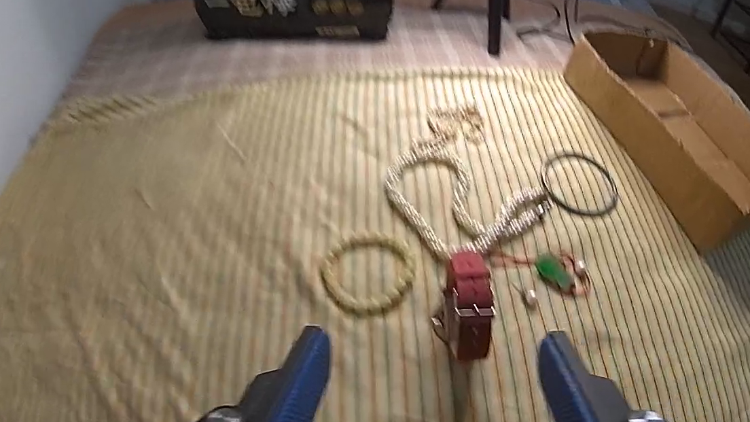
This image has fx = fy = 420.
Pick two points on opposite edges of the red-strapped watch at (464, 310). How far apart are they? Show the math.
Actual size ≈ 6.0 cm
Endpoints: (457, 360), (473, 252)
Size in the image = √((473 − 457)² + (360 − 252)²) = 109 px
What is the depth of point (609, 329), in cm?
26.4
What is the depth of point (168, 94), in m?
0.349
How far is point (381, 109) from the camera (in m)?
0.363
